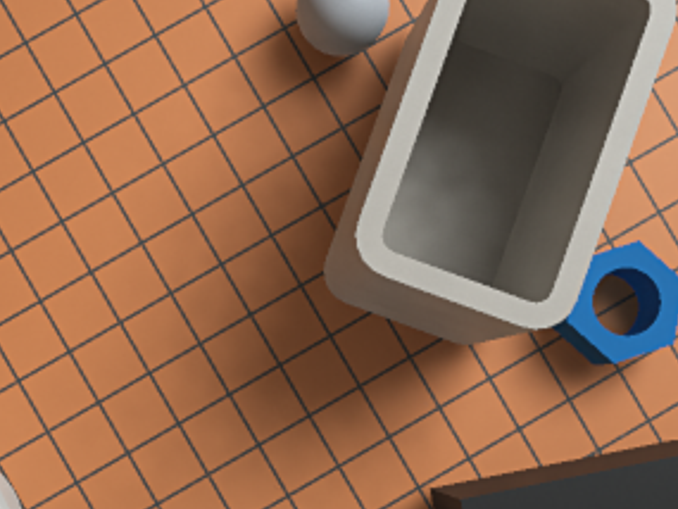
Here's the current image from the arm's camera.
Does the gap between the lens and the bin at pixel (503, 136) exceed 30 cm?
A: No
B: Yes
B
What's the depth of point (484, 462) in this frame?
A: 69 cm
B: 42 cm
B
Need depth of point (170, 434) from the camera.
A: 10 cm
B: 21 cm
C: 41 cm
C
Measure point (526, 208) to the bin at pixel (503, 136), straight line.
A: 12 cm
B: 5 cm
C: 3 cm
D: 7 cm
C
